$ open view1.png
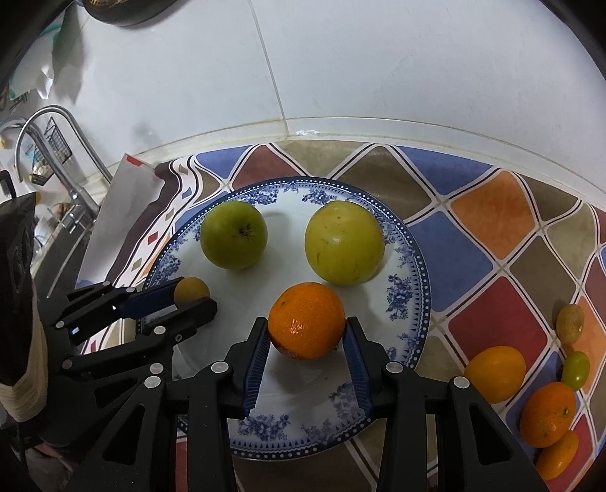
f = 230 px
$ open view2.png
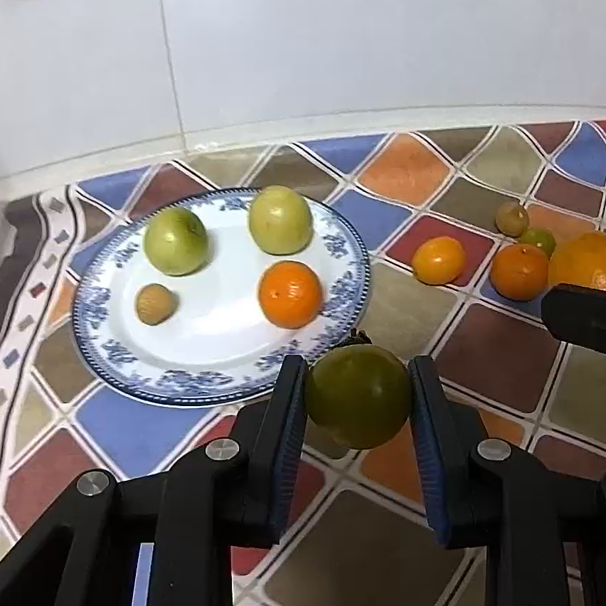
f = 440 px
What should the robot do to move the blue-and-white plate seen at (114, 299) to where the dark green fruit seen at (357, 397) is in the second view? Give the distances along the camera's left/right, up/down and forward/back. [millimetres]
right: 176 mm / down: 2 mm / back: 184 mm
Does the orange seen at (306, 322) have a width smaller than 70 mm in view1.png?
yes
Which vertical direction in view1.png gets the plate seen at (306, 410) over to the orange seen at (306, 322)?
up
